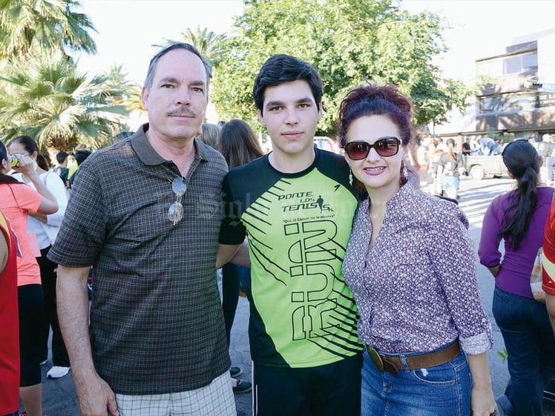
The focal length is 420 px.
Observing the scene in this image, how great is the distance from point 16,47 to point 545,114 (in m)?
37.3

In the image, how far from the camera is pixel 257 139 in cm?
434

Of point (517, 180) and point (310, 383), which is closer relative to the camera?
point (310, 383)

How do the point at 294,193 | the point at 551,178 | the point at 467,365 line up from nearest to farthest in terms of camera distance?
1. the point at 467,365
2. the point at 294,193
3. the point at 551,178

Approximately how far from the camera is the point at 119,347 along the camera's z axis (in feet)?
6.13

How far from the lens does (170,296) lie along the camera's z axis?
73.1 inches

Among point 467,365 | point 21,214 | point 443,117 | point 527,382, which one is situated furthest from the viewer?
point 443,117

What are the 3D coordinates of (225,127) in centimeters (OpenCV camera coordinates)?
(-53, -83, 429)

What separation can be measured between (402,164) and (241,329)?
11.9ft

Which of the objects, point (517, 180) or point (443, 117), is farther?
point (443, 117)

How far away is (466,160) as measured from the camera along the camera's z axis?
75.3ft

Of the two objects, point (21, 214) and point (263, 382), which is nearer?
point (263, 382)

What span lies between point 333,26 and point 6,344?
18049 millimetres

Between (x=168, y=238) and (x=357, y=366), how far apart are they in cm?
111

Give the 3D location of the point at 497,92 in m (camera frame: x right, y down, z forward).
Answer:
(20.11, -10.58, 37.69)

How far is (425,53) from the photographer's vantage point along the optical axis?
17490 millimetres

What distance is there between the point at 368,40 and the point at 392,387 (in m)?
16.8

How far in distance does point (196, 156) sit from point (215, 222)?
0.35m

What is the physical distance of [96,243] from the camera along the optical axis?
6.09 feet

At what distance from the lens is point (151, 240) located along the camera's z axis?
6.06ft

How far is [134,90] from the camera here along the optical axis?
1655cm

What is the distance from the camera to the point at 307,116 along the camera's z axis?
215cm

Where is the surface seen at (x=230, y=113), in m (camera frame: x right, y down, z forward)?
(-2.12, -4.29, 18.98)
